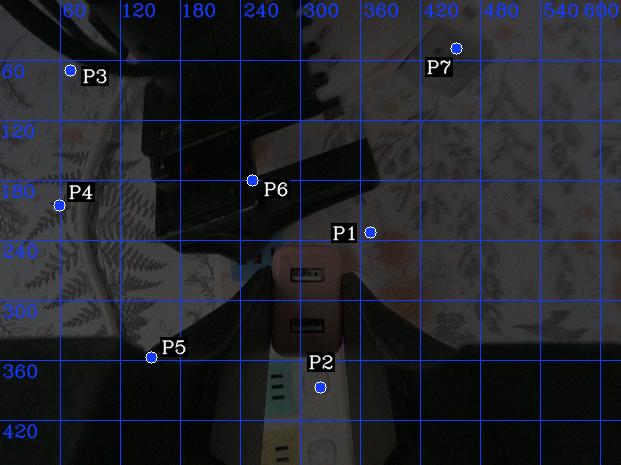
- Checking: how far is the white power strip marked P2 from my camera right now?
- 9.3 inches
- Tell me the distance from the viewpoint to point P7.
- 6.0 inches
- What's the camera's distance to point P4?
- 10.6 inches
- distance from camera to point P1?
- 11.6 inches
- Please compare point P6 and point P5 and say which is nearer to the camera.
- point P5
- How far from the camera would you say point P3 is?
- 11.5 inches
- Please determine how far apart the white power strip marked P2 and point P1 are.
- 4.7 inches
